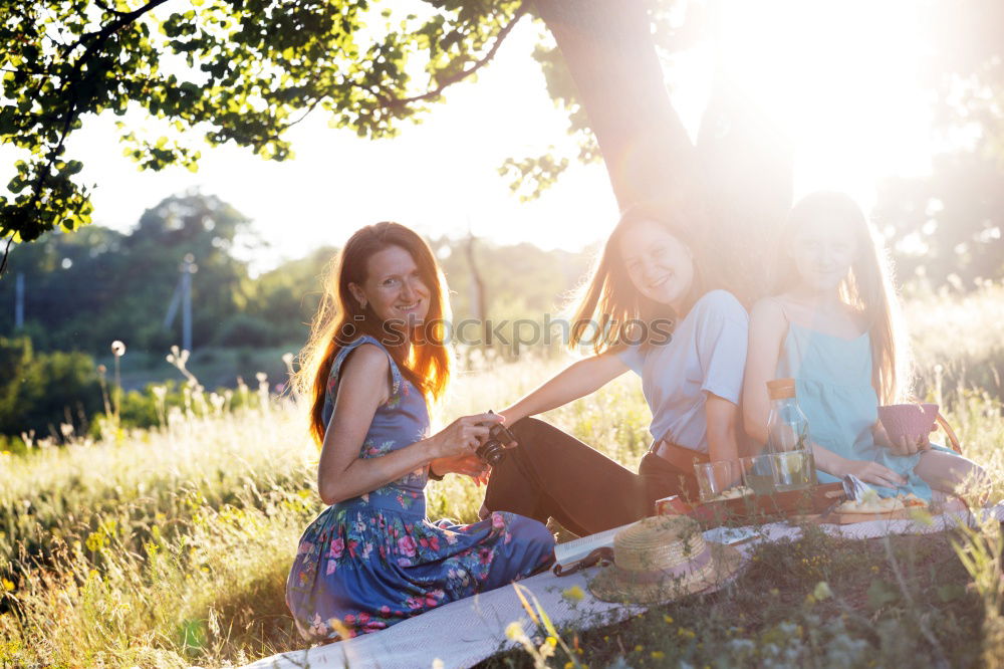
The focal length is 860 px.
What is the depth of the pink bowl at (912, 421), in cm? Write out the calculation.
Endpoints: (878, 418), (938, 415)
True span ≈ 25.4 cm
Span in the image = sqrt((938 - 878)^2 + (418 - 415)^2) = 60 px
Distance from the camera = focal length * true span / span in the image = 860 * 25.4 / 60 = 364.1 cm
